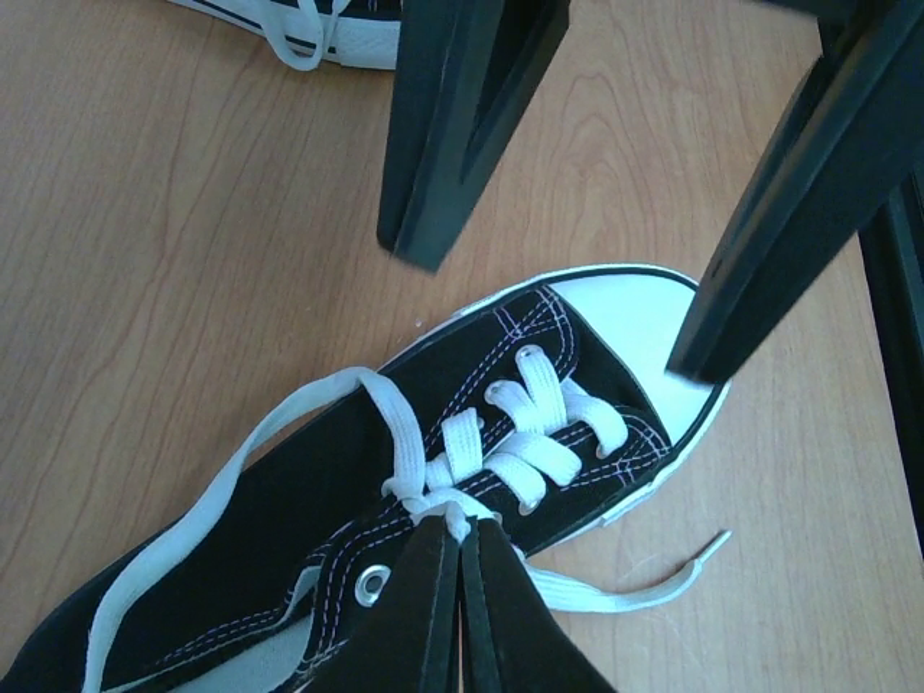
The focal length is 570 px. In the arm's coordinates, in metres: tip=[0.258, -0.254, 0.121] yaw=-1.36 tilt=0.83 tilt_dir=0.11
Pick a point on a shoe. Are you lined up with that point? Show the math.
Shoe: pixel (540, 404)
Going straight down, the gripper lands at: (461, 553)
Offset right in the picture ≈ 0.031 m
Offset up in the picture ≈ 0.044 m
Picture right, in the arm's axes = (cos(yaw), sin(yaw)) = (cos(-1.36), sin(-1.36)) = (0.209, -0.978)
Picture up, in the arm's axes = (-sin(yaw), cos(yaw)) = (0.978, 0.209)
Move = offset right * picture right + offset up * picture up = 0.031 * (0.209, -0.978) + 0.044 * (0.978, 0.209) = (0.050, -0.021) m
New position = tip + move = (0.258, -0.254) + (0.050, -0.021) = (0.308, -0.275) m
Length of the move = sqrt(0.050^2 + (-0.021)^2) = 0.054 m
Lined up (within 0.02 m)? 0.054 >= 0.02, so no
